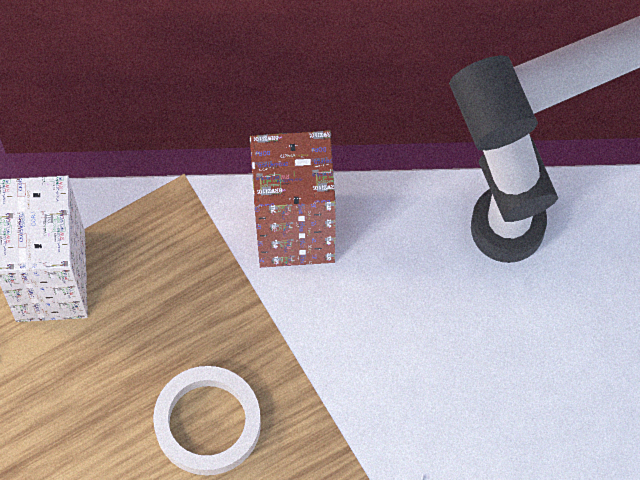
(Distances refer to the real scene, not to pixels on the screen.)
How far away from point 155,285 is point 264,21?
1.408ft

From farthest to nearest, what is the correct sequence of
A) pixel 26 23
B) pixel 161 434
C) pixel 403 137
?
pixel 403 137 → pixel 26 23 → pixel 161 434

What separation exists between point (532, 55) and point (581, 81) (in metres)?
0.709

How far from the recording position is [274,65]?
290.2cm

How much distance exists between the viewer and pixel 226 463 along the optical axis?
2.397 meters

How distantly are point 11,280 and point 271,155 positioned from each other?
27.3 cm

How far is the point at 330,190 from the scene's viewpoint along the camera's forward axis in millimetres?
2310

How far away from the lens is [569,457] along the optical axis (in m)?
2.423

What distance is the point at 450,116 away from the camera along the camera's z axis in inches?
121.13

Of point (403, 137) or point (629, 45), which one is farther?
point (403, 137)

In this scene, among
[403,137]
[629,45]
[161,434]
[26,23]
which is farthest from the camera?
[403,137]

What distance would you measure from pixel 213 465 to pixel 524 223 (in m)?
0.385

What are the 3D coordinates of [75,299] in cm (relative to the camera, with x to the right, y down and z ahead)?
(-23.8, 5.8, 240.4)

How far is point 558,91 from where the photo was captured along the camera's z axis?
2.161 m

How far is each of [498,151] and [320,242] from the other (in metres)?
0.291

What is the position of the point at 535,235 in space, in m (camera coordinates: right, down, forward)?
(0.214, -0.004, 2.457)

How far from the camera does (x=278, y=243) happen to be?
7.915ft

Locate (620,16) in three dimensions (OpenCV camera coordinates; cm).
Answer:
(33.9, -25.2, 278.8)

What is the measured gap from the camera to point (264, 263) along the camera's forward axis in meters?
2.471

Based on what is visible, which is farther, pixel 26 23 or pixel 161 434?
pixel 26 23

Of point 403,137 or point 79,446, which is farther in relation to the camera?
point 403,137

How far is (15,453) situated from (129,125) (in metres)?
0.745

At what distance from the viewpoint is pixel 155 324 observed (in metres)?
2.466
